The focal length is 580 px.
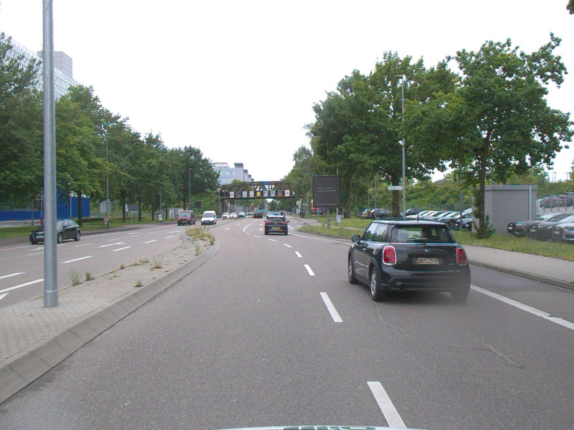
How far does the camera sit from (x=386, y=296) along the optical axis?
31.0ft

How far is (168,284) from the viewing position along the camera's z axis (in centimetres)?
1163

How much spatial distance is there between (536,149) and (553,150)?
76cm

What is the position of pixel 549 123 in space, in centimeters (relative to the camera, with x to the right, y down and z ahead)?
(1144, -380, 2497)

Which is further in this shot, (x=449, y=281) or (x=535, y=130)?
(x=535, y=130)

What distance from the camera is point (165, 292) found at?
10763mm

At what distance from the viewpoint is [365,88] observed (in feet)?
152

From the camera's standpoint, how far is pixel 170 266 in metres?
14.2

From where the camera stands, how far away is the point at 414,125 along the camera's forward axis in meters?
26.8

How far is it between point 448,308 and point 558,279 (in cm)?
479

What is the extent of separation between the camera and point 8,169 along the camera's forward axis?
4693 cm

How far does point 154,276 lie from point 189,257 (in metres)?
5.16

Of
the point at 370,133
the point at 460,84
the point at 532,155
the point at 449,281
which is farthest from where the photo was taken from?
the point at 370,133

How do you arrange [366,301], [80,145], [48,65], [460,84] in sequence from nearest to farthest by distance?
[48,65] < [366,301] < [460,84] < [80,145]

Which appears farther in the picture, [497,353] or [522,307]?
[522,307]

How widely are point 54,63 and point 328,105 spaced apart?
37410mm

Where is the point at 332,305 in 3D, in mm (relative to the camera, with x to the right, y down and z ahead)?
(748, 1425, 9563)

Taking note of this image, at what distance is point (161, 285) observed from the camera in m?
11.3

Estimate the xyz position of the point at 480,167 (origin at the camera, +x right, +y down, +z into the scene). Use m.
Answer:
(9.34, -2.20, 27.79)

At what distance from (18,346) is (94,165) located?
5914 centimetres

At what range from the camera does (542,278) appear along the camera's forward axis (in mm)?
13417

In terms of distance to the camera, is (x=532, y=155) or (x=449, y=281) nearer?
(x=449, y=281)

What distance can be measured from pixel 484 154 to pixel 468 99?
3439mm
